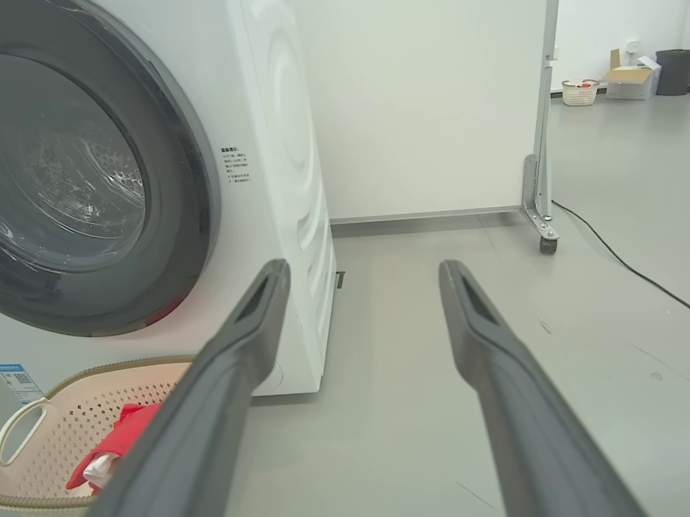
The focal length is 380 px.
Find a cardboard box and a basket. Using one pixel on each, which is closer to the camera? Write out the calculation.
Cardboard box: pixel (631, 79), depth ≈ 276.7 cm
Basket: pixel (22, 483), depth ≈ 49.3 cm
Comparison: 49.3 < 276.7
Answer: basket
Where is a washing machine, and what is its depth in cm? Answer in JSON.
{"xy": [85, 134], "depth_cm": 45.2}
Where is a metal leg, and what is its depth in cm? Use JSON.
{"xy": [548, 235], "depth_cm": 97.6}
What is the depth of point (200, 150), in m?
0.438
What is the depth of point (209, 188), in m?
0.450
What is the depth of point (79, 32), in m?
0.355
